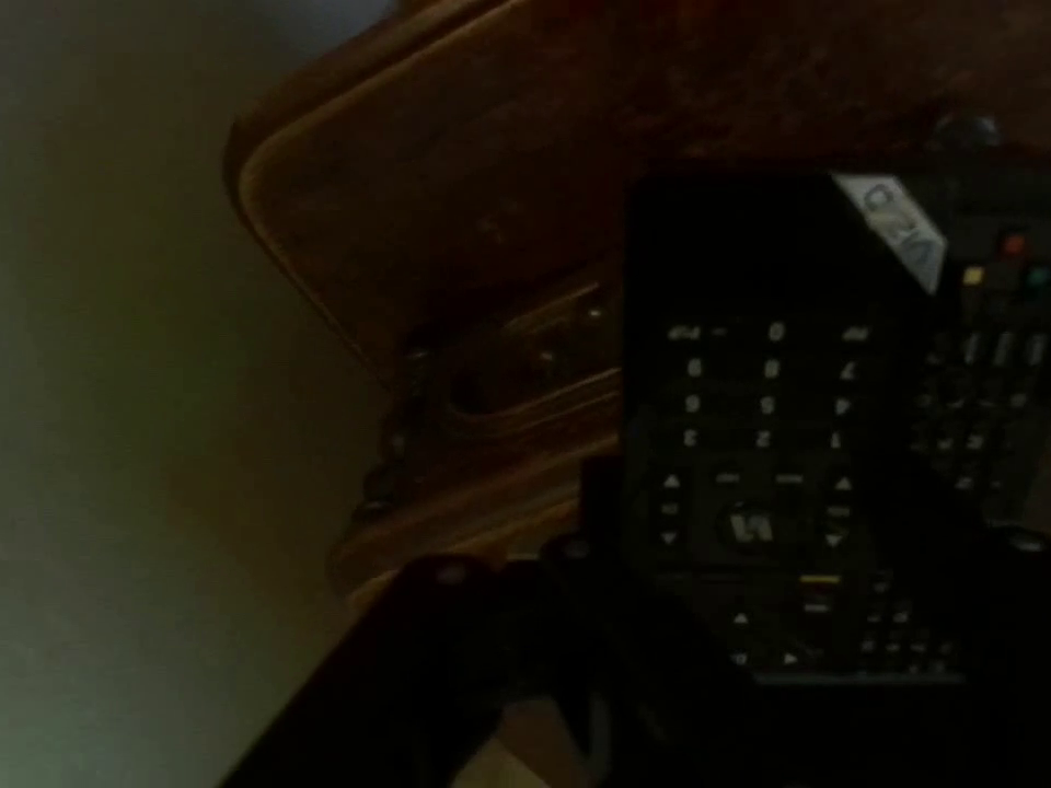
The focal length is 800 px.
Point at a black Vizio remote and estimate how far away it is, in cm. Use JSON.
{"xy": [854, 302], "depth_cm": 13.7}
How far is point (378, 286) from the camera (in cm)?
30.1
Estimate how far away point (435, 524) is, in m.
0.212
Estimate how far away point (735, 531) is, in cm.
16.2
